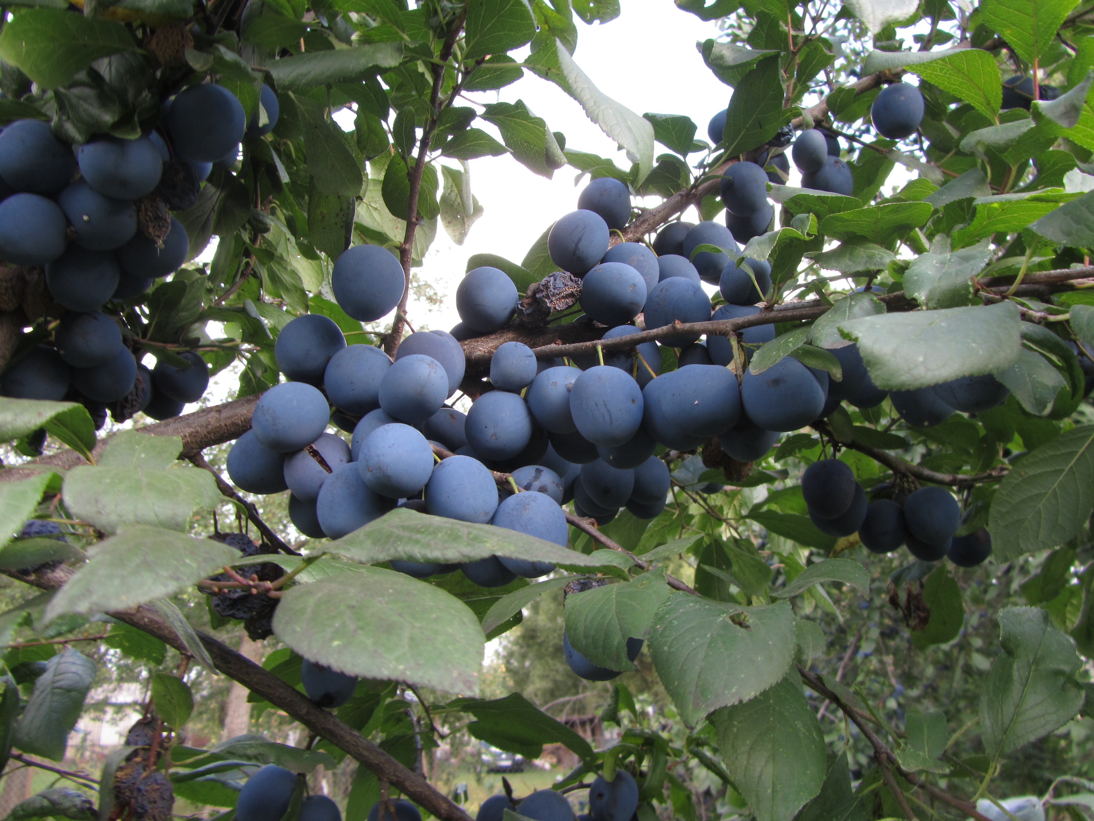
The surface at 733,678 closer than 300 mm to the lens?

yes

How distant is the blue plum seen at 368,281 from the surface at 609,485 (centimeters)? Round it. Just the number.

12

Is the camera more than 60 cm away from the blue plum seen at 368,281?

no

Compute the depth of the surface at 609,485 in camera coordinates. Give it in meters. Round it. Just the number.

0.33

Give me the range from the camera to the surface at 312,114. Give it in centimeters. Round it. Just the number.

32

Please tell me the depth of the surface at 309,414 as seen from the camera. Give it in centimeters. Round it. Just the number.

28

